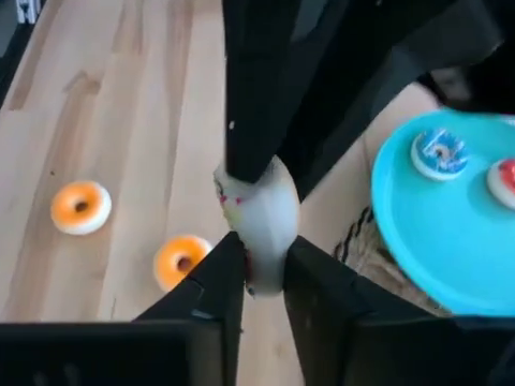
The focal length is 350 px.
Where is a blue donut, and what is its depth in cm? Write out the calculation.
Position in the image: (438, 151)
Edge pixels: (412, 154), (467, 154)
Size in the image = 467 − 412 = 55 px
Actual size ≈ 4.8 cm
Depth = focal length × actual size / size in the image = 350 × 4.8 / 55 = 30.5 cm
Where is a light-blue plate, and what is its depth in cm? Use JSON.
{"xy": [488, 256], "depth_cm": 29.3}
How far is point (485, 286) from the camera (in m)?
0.281
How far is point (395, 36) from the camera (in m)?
0.094
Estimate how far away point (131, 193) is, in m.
0.319
